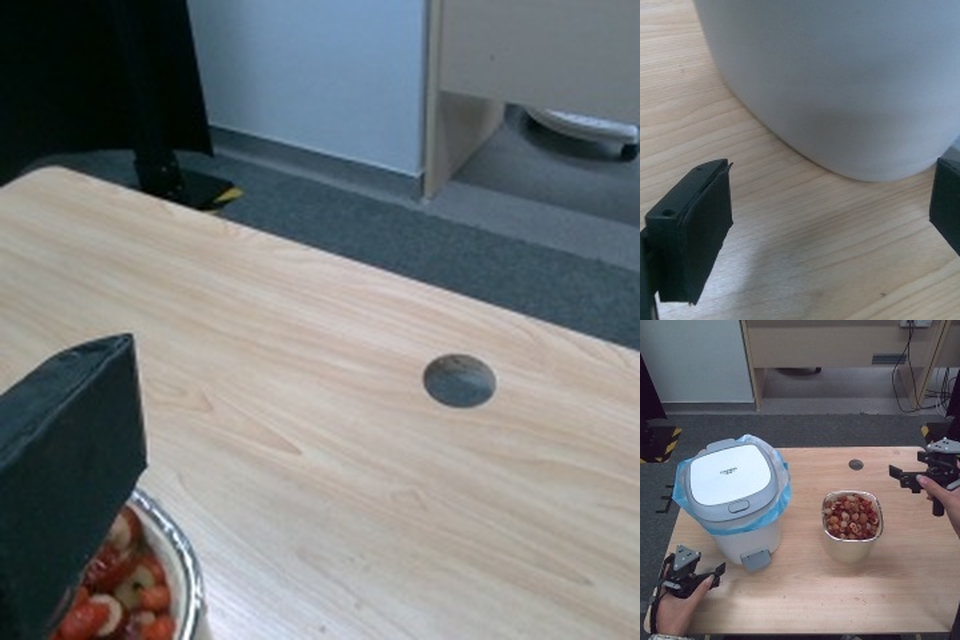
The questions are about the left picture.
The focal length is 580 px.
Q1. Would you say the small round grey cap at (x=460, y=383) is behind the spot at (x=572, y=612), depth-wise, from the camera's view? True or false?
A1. true

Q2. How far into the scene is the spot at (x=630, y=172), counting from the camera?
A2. Estimated at 170.3cm.

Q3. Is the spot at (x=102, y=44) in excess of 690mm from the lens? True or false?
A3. true

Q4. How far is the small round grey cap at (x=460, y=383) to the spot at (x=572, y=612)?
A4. Just about 15.7cm.

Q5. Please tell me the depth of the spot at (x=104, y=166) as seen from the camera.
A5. 188.7cm from the camera.

